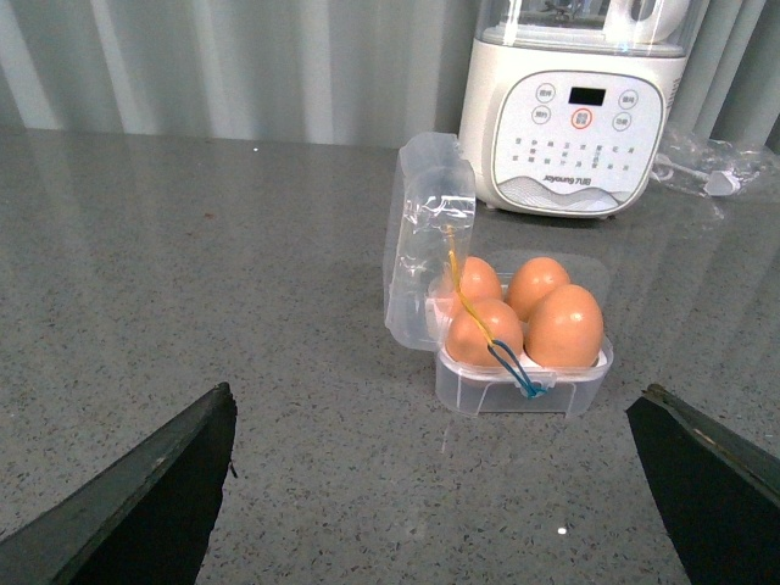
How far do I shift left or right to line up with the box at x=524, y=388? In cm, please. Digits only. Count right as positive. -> +6.4
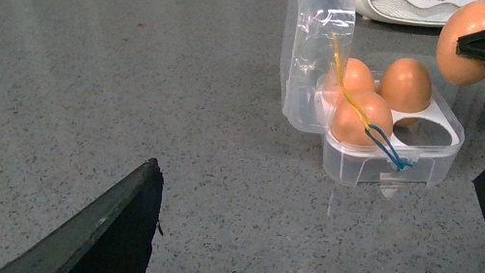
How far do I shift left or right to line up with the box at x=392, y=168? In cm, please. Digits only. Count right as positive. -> +6.7
